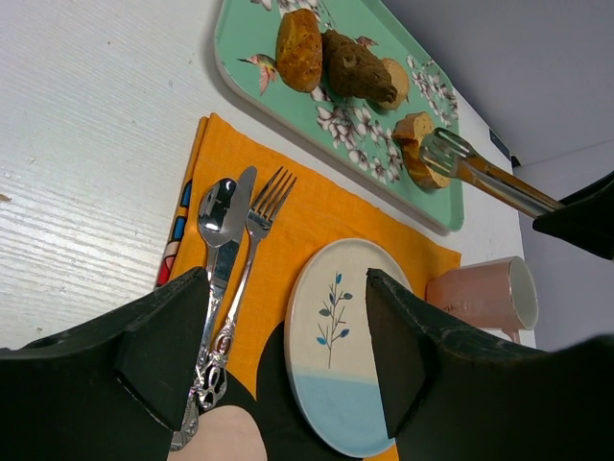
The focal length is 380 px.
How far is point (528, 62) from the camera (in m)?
0.678
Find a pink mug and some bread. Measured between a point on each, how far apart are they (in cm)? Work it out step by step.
Pink mug: pixel (491, 293), depth ≈ 41.6 cm
Bread: pixel (299, 38), depth ≈ 38.5 cm
Gap in the image plane ≈ 34.1 cm
Depth gap = 41.6 − 38.5 = 3.1 cm
Total distance = √(gap in the image plane² + depth gap²) = √(34.1² + 3.1²) = 34.2 cm
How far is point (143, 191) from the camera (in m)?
0.271
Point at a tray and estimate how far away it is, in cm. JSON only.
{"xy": [352, 130], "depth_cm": 45.9}
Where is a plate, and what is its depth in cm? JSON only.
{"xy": [329, 352], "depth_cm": 34.6}
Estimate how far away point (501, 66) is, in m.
0.695
